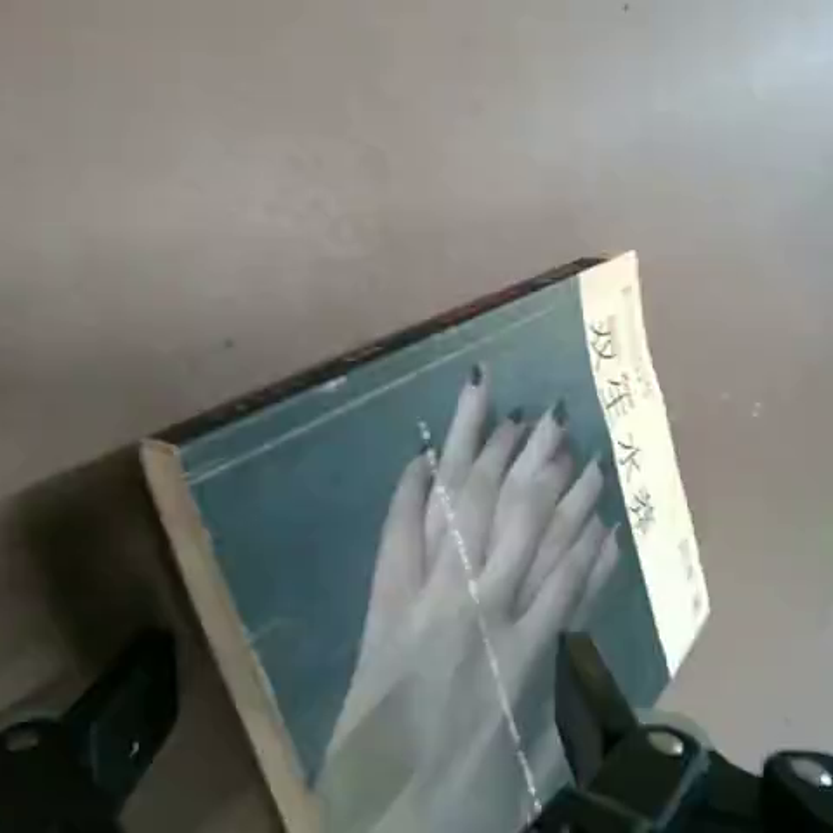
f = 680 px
Relative to the gripper's fingertips, the book near (393, 521) is positioned 5 millimetres to the right, 28 millimetres up and 6 millimetres forward.
